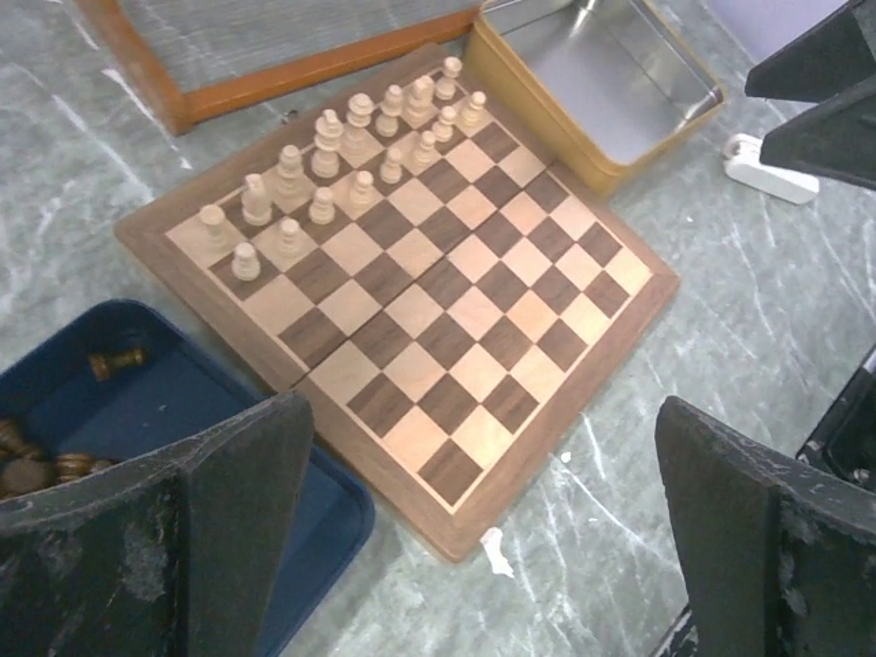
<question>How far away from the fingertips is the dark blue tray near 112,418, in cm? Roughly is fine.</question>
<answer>28 centimeters.</answer>
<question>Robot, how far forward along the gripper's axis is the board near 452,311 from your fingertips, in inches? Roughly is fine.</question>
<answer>7 inches.</answer>
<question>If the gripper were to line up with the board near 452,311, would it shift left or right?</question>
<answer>Left.</answer>
